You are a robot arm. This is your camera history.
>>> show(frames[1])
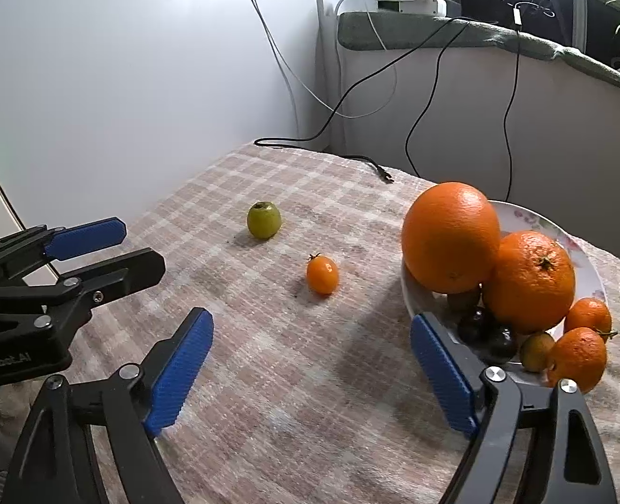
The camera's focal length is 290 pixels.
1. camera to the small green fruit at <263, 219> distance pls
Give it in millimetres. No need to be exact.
262
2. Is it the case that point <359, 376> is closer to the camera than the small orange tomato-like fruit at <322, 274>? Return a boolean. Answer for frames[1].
true
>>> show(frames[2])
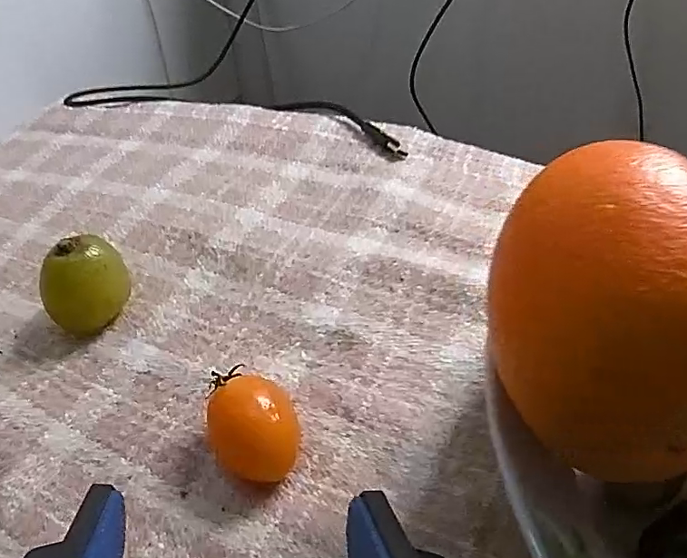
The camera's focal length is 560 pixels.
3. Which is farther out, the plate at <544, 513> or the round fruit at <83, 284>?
round fruit
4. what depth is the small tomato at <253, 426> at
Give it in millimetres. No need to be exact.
136
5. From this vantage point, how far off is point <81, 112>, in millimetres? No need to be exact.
318
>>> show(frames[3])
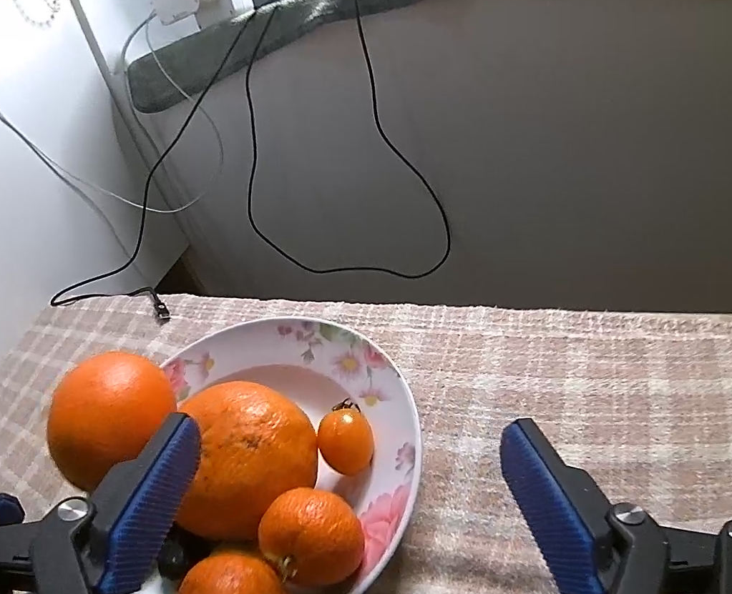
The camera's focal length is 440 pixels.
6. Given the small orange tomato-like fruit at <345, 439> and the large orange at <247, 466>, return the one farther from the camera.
small orange tomato-like fruit
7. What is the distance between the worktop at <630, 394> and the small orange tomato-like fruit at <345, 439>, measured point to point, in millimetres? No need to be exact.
145
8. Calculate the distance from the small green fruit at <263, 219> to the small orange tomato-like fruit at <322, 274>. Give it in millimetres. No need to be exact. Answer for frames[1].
84
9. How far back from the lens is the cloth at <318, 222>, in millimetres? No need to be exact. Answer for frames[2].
225
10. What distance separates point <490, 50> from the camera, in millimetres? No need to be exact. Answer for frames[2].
476
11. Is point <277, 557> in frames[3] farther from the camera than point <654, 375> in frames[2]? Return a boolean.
true
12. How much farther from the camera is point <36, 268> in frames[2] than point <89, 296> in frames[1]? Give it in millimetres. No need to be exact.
117
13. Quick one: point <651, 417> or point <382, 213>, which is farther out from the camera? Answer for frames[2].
point <382, 213>
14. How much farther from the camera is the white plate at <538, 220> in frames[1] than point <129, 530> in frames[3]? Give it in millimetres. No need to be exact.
136
